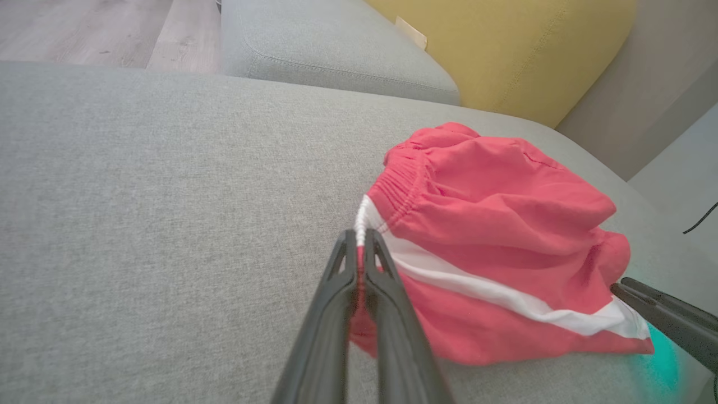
Depth to the yellow cushion at <505, 50>, please.
[1] 132.4 centimeters
[2] 45.1 centimeters
[3] 92.5 centimeters
[4] 64.6 centimeters
-> [4]
Let me know the depth of point <64, 330>.
[1] 11.5 centimeters
[2] 5.0 centimeters
[3] 17.4 centimeters
[4] 7.6 centimeters
-> [1]
Please report the distance between the lens and the elastic waistband at <392, 185>.
[1] 11.5 centimeters
[2] 5.8 centimeters
-> [1]
How much further from the lens than point <337, 317> is point <553, 146>?
[1] 19.3 centimeters
[2] 40.8 centimeters
[3] 86.3 centimeters
-> [2]
Point <86, 33> vs point <171, 134>: is the first one farther from the camera?
[1] No
[2] Yes
-> [2]
How much distance separates the camera from point <107, 14>?
[1] 315.6 centimeters
[2] 117.0 centimeters
[3] 192.2 centimeters
[4] 71.2 centimeters
-> [2]
